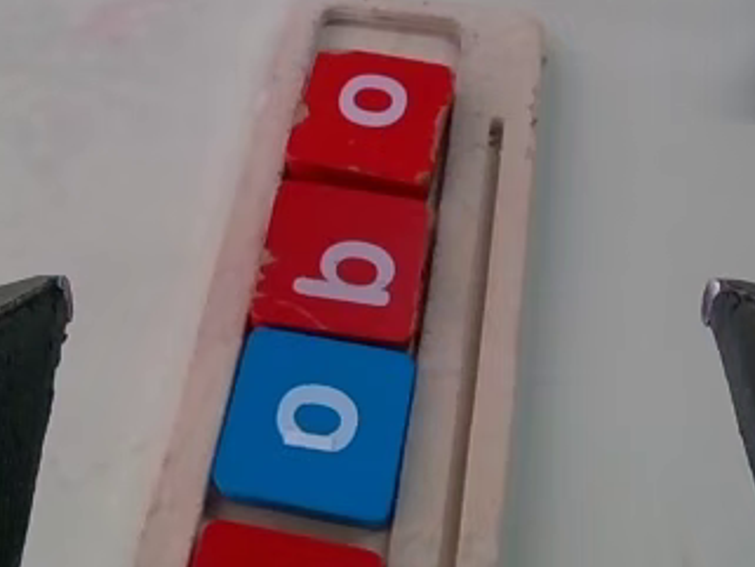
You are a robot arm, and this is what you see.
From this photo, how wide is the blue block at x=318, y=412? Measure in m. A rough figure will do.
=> 0.03 meters
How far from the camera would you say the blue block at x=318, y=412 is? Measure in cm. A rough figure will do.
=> 16 centimeters
